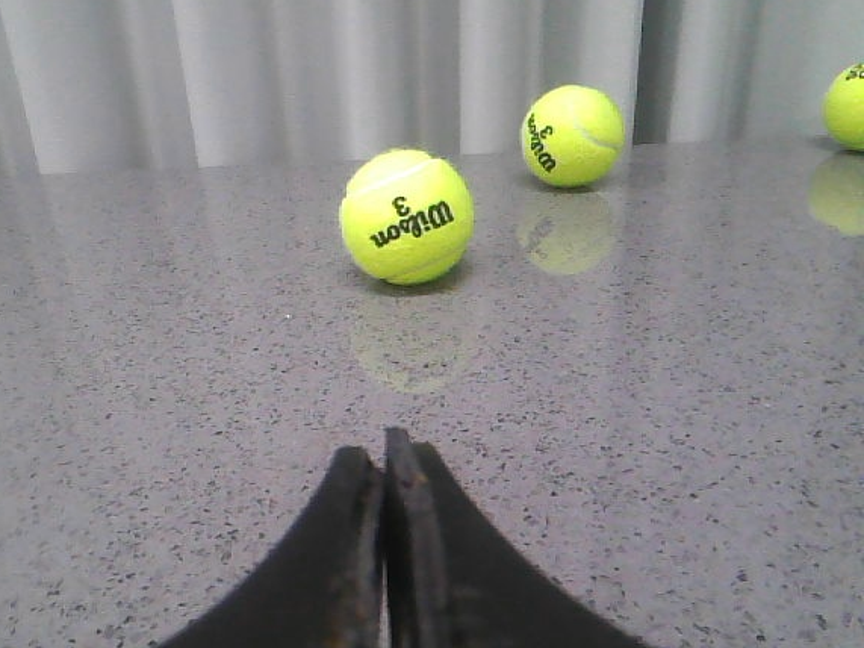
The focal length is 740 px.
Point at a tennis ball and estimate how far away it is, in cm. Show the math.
Position in the image: (407, 206)
Endpoints: (339, 216), (472, 216)
Size in the image = 472 - 339 = 133 px
True size ~ 6.2 cm
Distance from the camera = focal length * true size / size in the image = 740 * 6.2 / 133 = 34.5 cm
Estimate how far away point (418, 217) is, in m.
0.335
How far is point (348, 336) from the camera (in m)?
0.327
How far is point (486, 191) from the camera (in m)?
0.522
